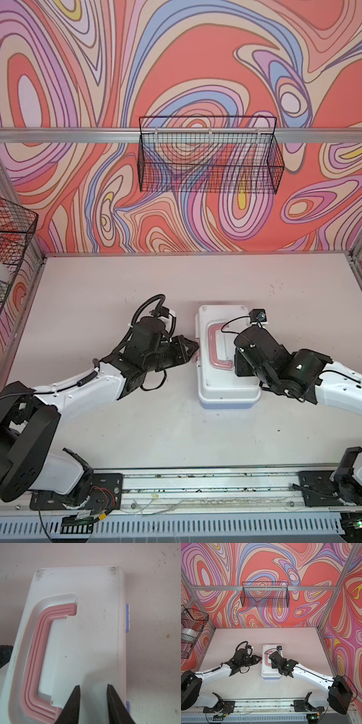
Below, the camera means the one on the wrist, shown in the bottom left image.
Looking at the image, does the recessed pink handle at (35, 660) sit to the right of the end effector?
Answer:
No
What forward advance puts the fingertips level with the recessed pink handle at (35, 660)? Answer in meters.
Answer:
0.034 meters ahead.
